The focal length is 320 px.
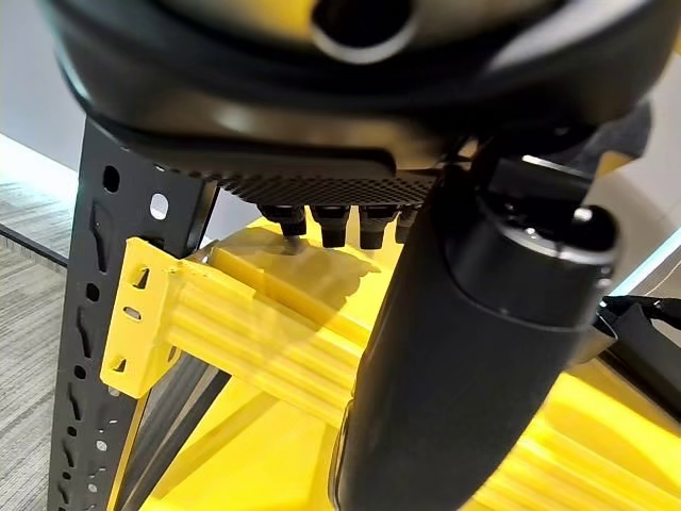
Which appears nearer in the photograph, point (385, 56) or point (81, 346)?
point (385, 56)

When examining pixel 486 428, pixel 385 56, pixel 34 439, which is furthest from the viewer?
pixel 34 439

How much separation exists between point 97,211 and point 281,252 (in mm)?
86

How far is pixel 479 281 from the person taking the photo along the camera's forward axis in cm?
5.3

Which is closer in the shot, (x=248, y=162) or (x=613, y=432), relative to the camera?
(x=248, y=162)

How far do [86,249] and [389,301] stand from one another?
0.166 m

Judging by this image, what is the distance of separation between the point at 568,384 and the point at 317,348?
0.169 m

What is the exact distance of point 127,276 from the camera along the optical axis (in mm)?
155

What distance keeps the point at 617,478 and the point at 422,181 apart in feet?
0.659

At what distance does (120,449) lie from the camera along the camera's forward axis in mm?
233

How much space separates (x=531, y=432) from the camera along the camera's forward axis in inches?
6.94

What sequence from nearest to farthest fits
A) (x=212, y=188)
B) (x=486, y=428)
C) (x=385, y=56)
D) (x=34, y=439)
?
(x=385, y=56) < (x=486, y=428) < (x=212, y=188) < (x=34, y=439)

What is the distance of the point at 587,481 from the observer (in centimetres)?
16.9

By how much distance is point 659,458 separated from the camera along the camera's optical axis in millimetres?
176

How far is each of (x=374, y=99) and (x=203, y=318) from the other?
141mm

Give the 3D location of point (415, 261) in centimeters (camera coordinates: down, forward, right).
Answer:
(-0.1, 6.1, 1.1)

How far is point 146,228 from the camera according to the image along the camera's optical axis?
0.148 metres

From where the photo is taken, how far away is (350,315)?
0.505 feet

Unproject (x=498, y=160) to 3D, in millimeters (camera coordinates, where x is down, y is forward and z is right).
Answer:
(-17, 50, 22)

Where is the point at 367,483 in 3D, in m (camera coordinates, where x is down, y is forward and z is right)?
(0.053, 0.080, 0.003)

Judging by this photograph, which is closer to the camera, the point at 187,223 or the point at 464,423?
the point at 464,423

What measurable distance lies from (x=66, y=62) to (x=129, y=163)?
11.0cm

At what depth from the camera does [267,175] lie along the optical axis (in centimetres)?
6.6
